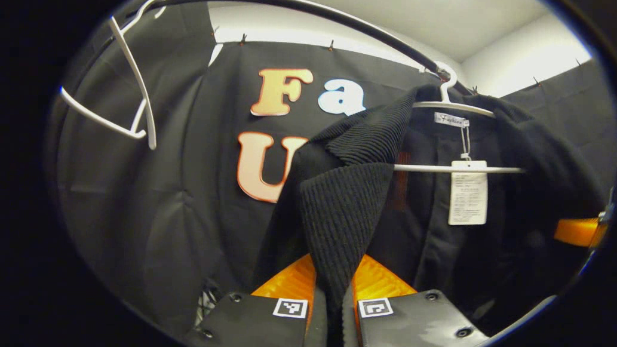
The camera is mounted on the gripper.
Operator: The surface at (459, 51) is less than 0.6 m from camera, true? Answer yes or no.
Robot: no
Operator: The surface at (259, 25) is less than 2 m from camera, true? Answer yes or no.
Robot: yes
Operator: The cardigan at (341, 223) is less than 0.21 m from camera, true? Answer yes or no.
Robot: yes
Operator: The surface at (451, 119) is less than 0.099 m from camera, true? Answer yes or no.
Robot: no
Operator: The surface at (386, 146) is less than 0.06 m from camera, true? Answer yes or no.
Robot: no
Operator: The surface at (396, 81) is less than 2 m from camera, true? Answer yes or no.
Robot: yes
